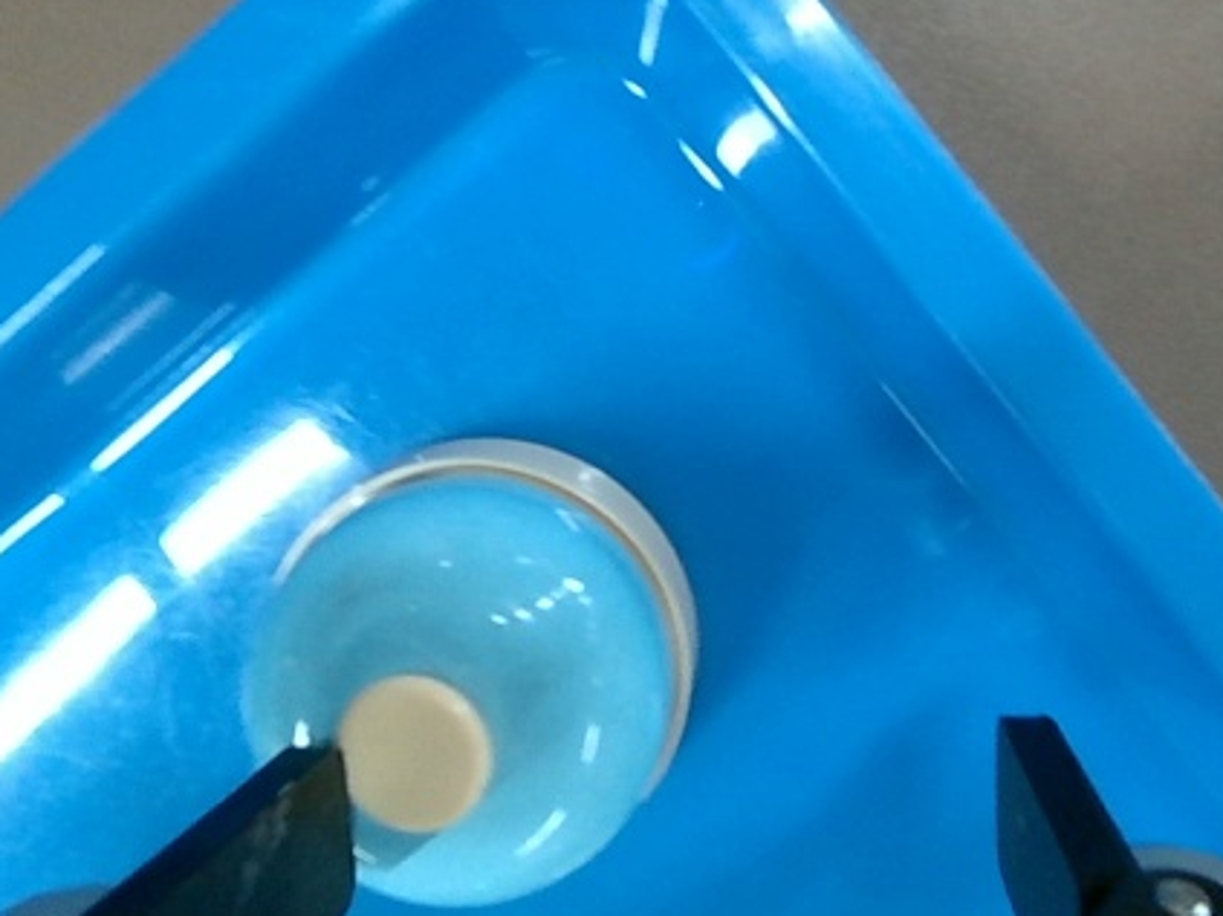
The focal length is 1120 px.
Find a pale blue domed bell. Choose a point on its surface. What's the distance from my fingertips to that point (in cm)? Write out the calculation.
Where the fingertips would meet: pixel (667, 741), depth ≈ 16.4 cm
Pale blue domed bell: pixel (478, 666), depth ≈ 14.3 cm
Forward = object depth − fingertip depth = 14.3 − 16.4 = -2.1 cm
Right of the fingertips ≈ -2.3 cm
Down from the fingertips ≈ -1.7 cm
Distance = √(forward² + right² + down²) = √((-2.1)² + (-2.3)² + (-1.7)²) = 3.5 cm
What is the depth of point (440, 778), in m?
0.14
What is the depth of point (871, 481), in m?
0.17
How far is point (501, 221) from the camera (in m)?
0.17
